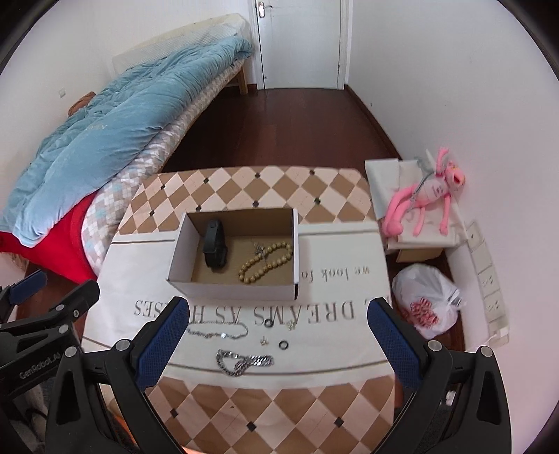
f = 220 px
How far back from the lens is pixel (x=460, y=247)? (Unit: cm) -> The camera is 61.3 cm from pixel (x=460, y=247).
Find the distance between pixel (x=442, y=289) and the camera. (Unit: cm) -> Roughly 55.7 cm from the viewpoint.
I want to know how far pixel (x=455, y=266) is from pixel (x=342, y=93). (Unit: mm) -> I get 2057 mm.
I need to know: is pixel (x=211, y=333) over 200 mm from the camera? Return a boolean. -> true
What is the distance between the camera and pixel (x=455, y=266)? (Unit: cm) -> Approximately 64.1 cm.
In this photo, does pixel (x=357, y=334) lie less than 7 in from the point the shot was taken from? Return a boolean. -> false
